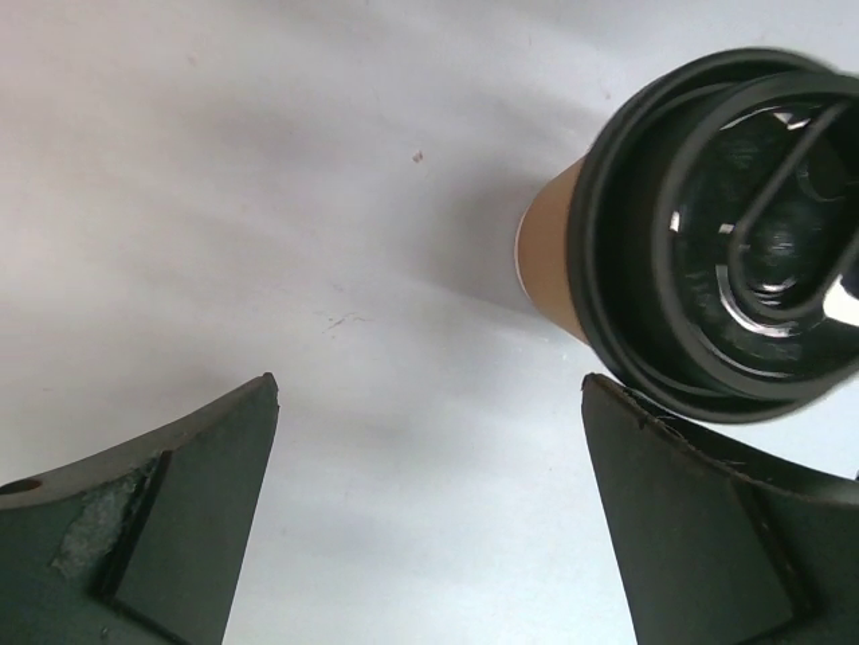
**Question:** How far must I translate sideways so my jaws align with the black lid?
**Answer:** Right: 6.3 cm.

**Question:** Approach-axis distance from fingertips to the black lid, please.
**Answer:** About 0.5 cm.

